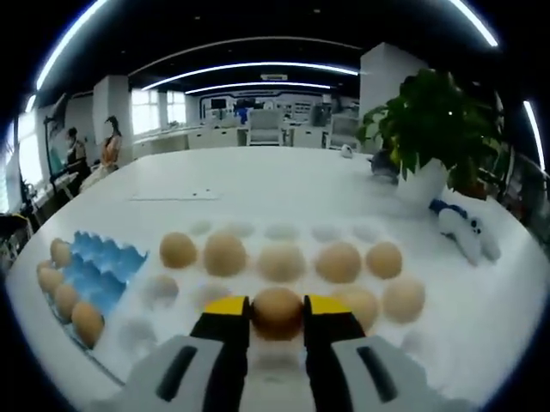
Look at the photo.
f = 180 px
**Question:** distance from camera to the white tray at (325, 290), in centimeters? Answer in a sentence.
**Answer:** It's about 13.5 centimeters away.

**Question:** how far is the white tray at (325, 290) from the egg at (277, 312) in real life
Report lengths in centimeters. Tell me briefly.
**Answer:** About 5.5 centimeters.

**Question:** What's the straight distance from point (209, 128) over to point (156, 81), in centimeters? Tell me briefly.
**Answer:** Around 397.6 centimeters.

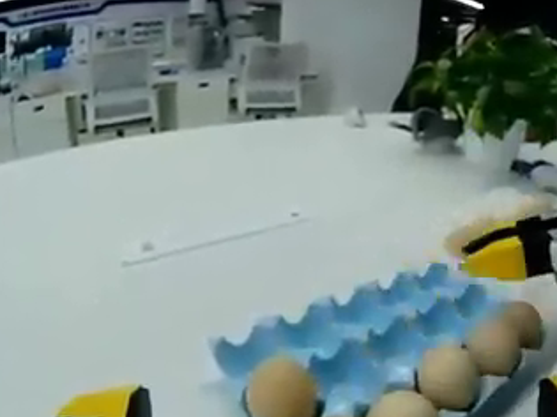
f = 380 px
**Question:** distance from camera to the potted plant at (513, 75), in centimeters? Answer in a sentence.
**Answer:** It's about 59.8 centimeters away.

**Question:** how far is the thin strip at (221, 234) from the potted plant at (513, 75) in real life
Report lengths in centimeters. Tell me briefly.
**Answer:** About 61.5 centimeters.

**Question:** What's the straight distance from point (313, 103) over to point (370, 257), in centimeters? Tell me briefly.
**Answer:** Around 301.5 centimeters.

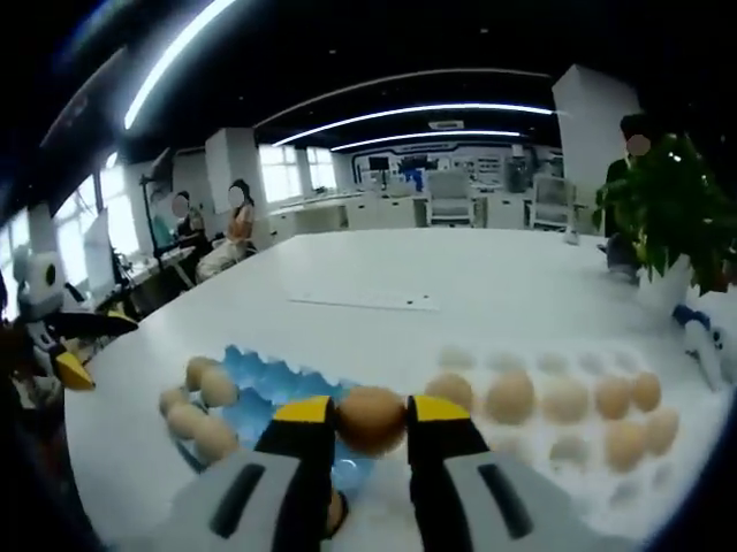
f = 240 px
**Question:** distance from camera to the blue egg tray at (267, 380), in centimeters? Answer in a sentence.
**Answer:** It's about 22.9 centimeters away.

**Question:** how far is the blue egg tray at (267, 380) from point (259, 390) in real life
Report lengths in centimeters. Tell me briefly.
**Answer:** About 2.5 centimeters.

**Question:** What's the straight distance from point (234, 271) over to point (290, 219), in centimeters? Tell me briefly.
**Answer:** Around 255.5 centimeters.

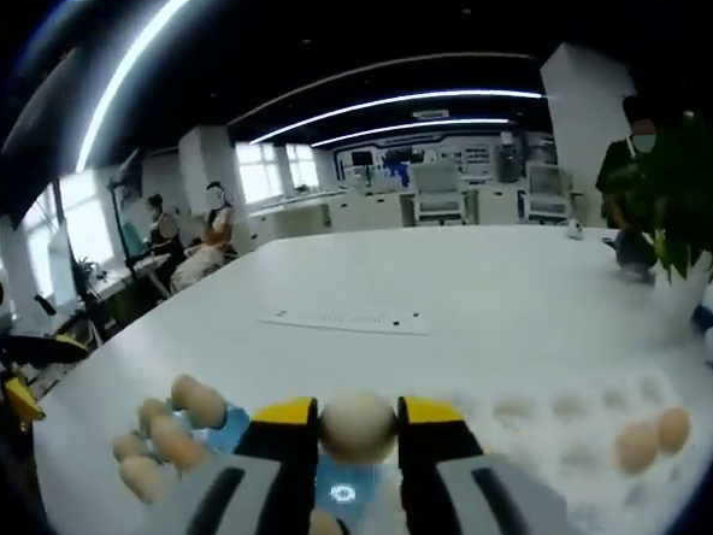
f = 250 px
**Question:** distance from camera to the pale egg at (357, 423), in centimeters? Answer in a sentence.
**Answer:** It's about 9.0 centimeters away.

**Question:** how far is the blue egg tray at (227, 428) from point (170, 157) in real life
Report lengths in centimeters. Tell me briefly.
**Answer:** About 544.9 centimeters.

**Question:** What's the straight distance from the pale egg at (357, 423) over to point (296, 193), in centimeters? Tell me briefly.
**Answer:** Around 616.7 centimeters.

